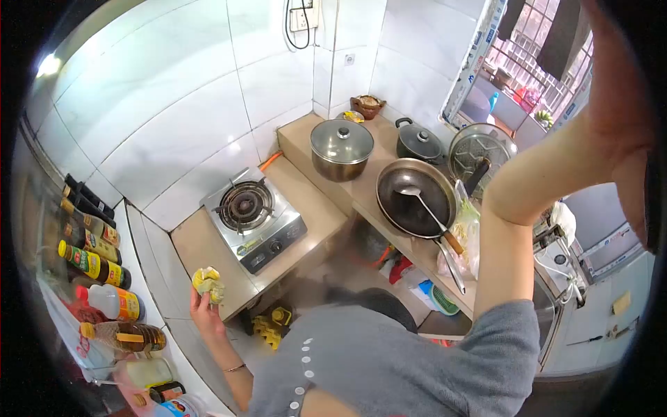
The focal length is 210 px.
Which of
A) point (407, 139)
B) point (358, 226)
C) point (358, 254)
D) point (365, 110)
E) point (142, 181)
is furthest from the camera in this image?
point (358, 254)

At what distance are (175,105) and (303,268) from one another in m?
0.976

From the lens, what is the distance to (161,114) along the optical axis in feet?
1.511

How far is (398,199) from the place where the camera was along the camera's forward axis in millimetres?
782

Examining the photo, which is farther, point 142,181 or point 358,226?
point 358,226

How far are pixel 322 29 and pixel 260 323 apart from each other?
1.393 m

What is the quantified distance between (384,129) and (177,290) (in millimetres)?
1105

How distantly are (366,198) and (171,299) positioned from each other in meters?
0.794

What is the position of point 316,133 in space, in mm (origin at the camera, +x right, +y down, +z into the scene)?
(-78, -262, 815)

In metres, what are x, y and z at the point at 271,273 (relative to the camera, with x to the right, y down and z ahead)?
(-0.249, 0.282, 0.764)

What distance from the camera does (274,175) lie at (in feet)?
3.226

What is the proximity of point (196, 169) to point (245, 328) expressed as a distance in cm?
73.1

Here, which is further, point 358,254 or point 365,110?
point 358,254

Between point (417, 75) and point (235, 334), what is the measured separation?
131.9 centimetres

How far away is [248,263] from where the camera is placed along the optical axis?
715 mm

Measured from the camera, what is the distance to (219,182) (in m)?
0.876

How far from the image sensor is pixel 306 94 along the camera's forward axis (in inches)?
34.88

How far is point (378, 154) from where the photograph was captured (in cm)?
91.3

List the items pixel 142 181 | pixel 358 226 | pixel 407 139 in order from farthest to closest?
1. pixel 358 226
2. pixel 407 139
3. pixel 142 181

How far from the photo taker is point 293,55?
67.5 cm

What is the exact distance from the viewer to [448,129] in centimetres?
80.2

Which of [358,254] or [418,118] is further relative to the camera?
[358,254]

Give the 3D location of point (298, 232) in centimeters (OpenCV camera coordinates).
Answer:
(-14.4, 12.2, 80.7)
